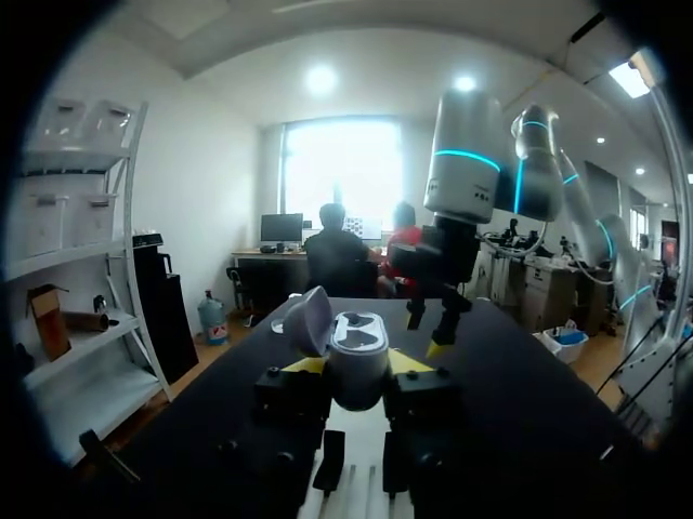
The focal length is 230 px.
Looking at this photo, is pixel (188, 212) or pixel (488, 273) farther from where the picture was taken?
pixel (488, 273)
Looking at this photo, is pixel (496, 186) or pixel (319, 91) farther from where the picture was taken?
pixel (319, 91)
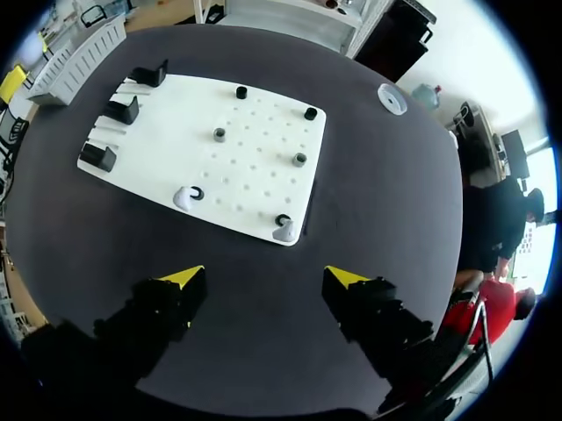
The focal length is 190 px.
Looking at this photo, is pixel (204, 309) or pixel (329, 178) farther from where the picture was taken?
pixel (329, 178)
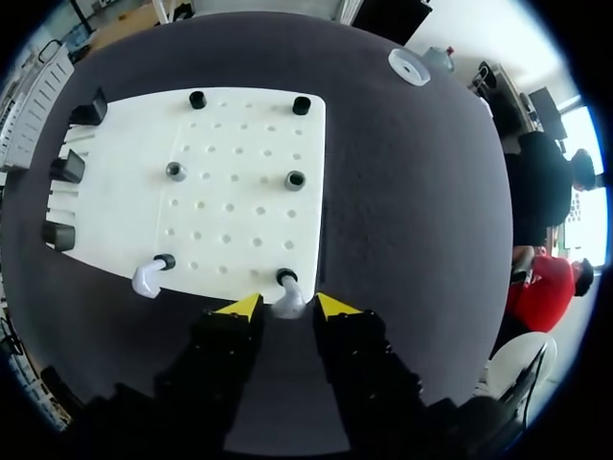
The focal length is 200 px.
Looking at this photo, is pixel (210, 315) or pixel (339, 297) farther from where the picture was taken?
pixel (339, 297)
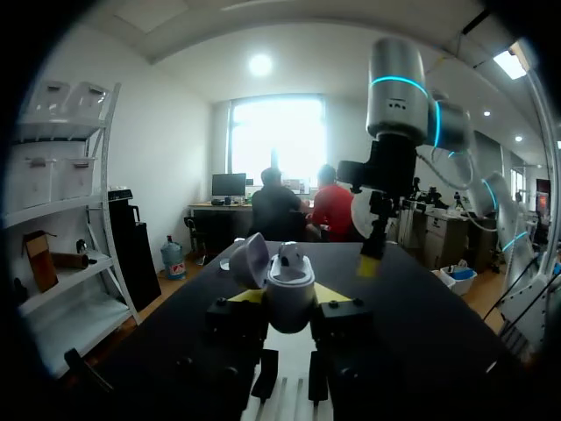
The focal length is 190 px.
Looking at this photo, is pixel (338, 126) or pixel (307, 363) farther from where the picture was taken?
pixel (338, 126)
